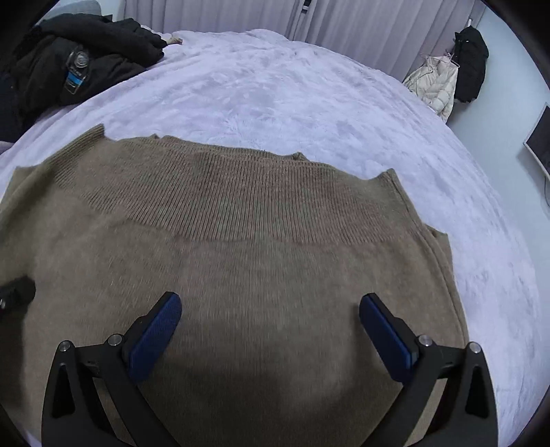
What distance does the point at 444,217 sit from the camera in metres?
0.193

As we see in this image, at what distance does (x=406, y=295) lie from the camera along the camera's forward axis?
126mm

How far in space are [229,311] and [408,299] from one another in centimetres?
12.4

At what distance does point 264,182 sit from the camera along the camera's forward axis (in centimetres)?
16.1

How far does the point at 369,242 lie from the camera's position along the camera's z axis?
148 millimetres

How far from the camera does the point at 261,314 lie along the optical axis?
105 millimetres

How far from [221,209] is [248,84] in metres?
0.245

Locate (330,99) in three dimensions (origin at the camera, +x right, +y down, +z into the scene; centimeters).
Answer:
(10.7, -23.8, 30.4)

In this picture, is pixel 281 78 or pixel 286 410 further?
pixel 281 78

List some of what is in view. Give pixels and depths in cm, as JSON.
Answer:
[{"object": "sweater", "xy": [240, 258], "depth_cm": 12.3}]

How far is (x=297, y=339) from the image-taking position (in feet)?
0.332

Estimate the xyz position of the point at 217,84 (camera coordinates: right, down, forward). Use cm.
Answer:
(-7.4, -21.9, 24.5)

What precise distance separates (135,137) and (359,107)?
1.184 feet

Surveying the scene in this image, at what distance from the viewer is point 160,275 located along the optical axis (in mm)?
103

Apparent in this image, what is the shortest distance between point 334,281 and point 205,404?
102 millimetres

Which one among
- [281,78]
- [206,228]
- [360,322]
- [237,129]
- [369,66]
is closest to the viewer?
[360,322]

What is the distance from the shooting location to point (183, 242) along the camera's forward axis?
0.120m

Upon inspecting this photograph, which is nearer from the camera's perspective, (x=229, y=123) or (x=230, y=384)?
(x=230, y=384)
